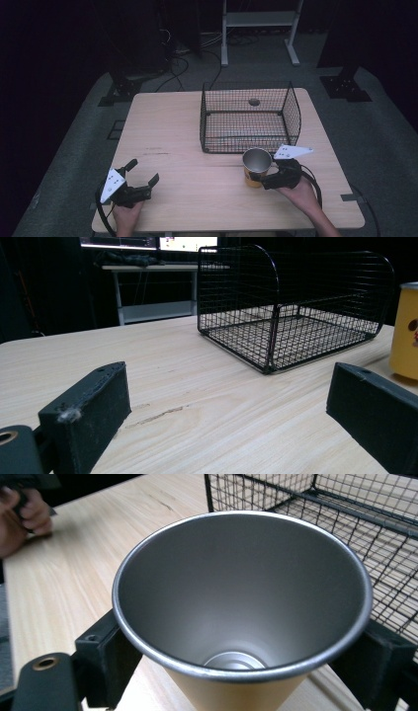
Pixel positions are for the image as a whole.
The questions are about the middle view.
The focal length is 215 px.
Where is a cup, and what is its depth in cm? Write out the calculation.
Location: (406, 330)
Edge pixels: (403, 284), (403, 376)
Apparent size = 376 - 284 = 92 px
True size ≈ 11.7 cm
Depth = focal length · true size / apparent size = 215 · 11.7 / 92 = 27.3 cm
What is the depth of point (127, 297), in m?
2.150
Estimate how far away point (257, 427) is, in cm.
20.9
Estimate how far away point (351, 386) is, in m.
0.070
